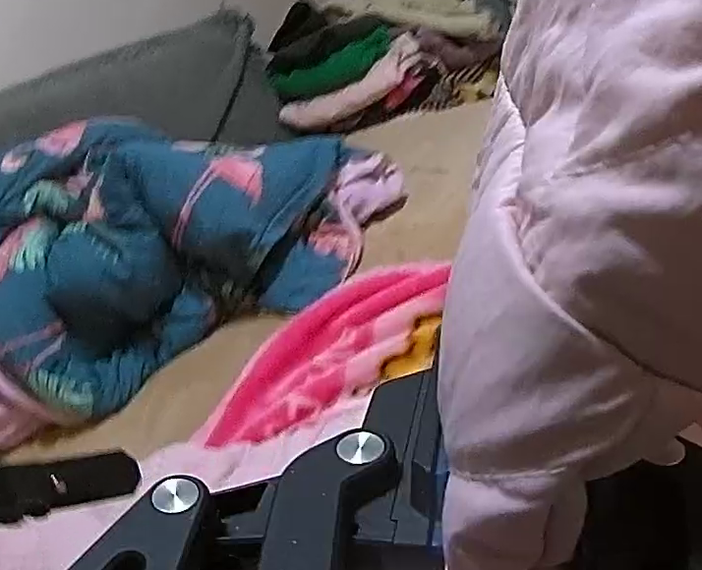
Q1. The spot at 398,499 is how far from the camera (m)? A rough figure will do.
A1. 0.08 m

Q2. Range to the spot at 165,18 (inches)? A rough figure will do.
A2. 83 in

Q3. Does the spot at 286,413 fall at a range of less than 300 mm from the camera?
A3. no

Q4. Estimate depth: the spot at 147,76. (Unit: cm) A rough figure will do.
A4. 187 cm

